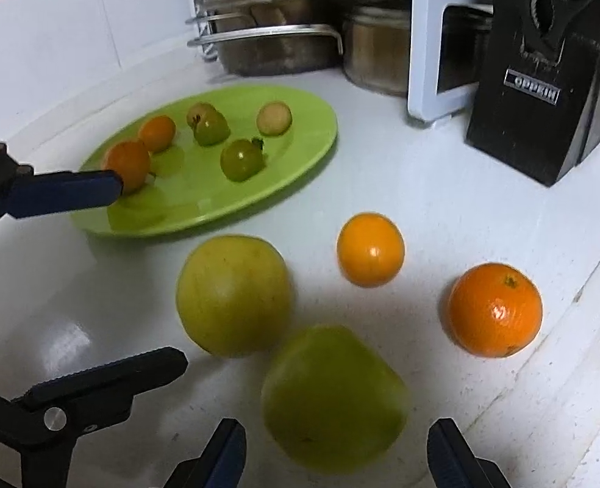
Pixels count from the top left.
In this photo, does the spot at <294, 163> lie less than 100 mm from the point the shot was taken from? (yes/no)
No.

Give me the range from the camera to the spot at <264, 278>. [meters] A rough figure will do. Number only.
0.14

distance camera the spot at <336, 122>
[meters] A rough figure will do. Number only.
0.27

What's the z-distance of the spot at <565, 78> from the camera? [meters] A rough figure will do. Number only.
0.19

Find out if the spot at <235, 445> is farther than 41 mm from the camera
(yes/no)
Yes.

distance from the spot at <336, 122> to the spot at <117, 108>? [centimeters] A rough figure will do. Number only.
35

